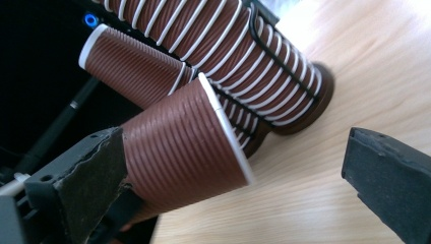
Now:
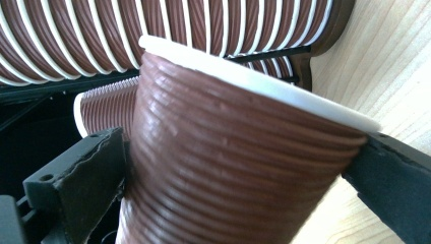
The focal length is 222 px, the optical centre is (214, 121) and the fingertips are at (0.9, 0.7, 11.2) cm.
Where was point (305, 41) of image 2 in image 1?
[276, 120]
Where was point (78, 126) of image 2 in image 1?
[84, 49]
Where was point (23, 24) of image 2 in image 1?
out of view
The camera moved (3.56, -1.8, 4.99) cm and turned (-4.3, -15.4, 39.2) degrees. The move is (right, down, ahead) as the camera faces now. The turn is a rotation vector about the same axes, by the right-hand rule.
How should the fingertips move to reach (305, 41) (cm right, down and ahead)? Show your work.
Match in image 1: (276, 120)
Lens distortion: small, but the shift is too small to rely on once the turn is undone
Depth ≈ 19.6 cm
Right of the camera ≈ 8.1 cm
Down from the camera ≈ -7.2 cm
From the fingertips = (right, down, depth) - fingertips = (8.1, -7.2, 19.6) - (0.9, 0.7, 11.2) = (7.2, -7.9, 8.4) cm
Between the fingers? no
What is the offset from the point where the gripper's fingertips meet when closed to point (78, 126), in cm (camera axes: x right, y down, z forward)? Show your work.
Match in image 1: (84, 49)
Lens distortion: small
Corrected for the turn = (84, 49) rotated by (4.3, 15.4, -39.2) degrees = (131, 112)
Shift in x = 131 - 78 = 53 px
Pixels from centre = 131 - 214 = -83 px
Depth = (focal length × move right - pixels from centre × move ahead) / shift = (222 × 3.56 - (-83) × 4.99) / 53 = (790.32 - (-414.17)) / 53 = 1204.49 / 53 = 22.7 cm
Right of the camera ≈ -14.1 cm
Down from the camera ≈ 0.5 cm
From the fingertips = (right, down, depth) - fingertips = (-14.1, 0.5, 22.7) - (0.9, 0.7, 11.2) = (-15.0, -0.2, 11.5) cm
Between the fingers? no
